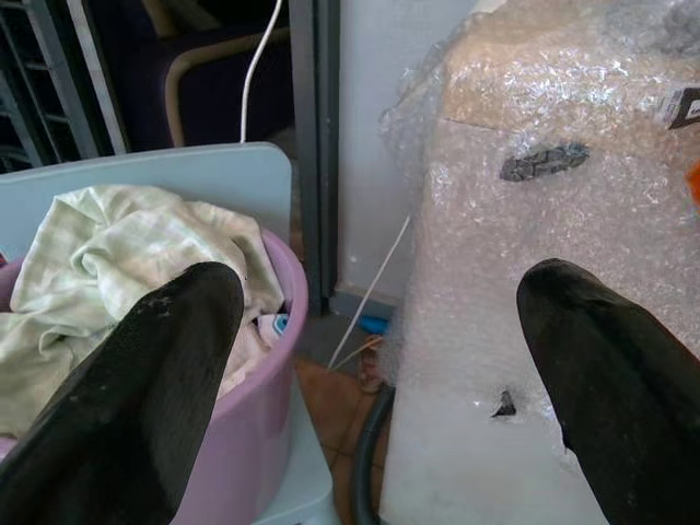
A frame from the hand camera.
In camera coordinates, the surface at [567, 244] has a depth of 0.305 m.
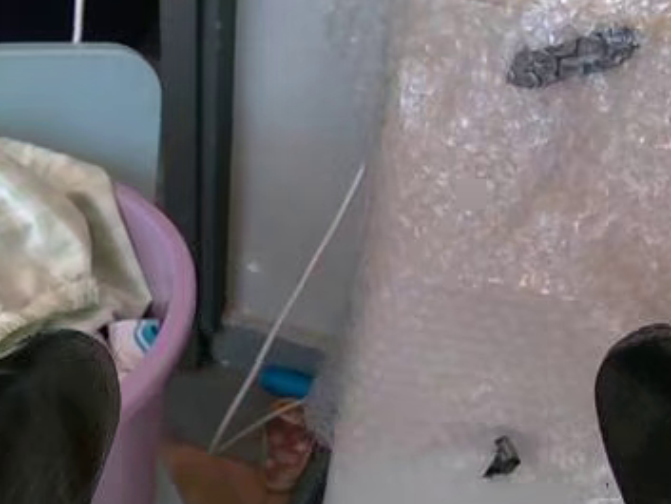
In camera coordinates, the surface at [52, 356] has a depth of 0.087 m.
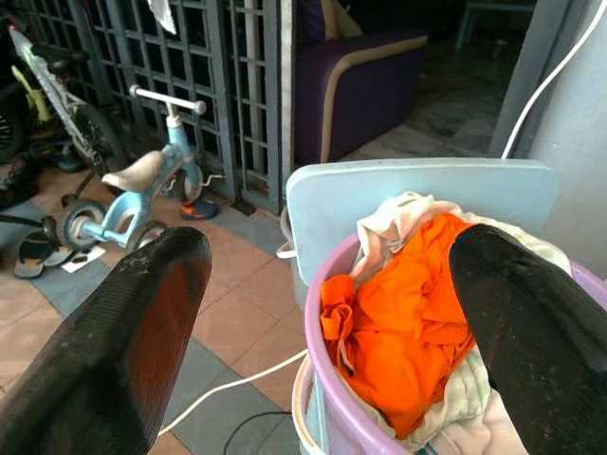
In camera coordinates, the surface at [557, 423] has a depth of 0.064 m.
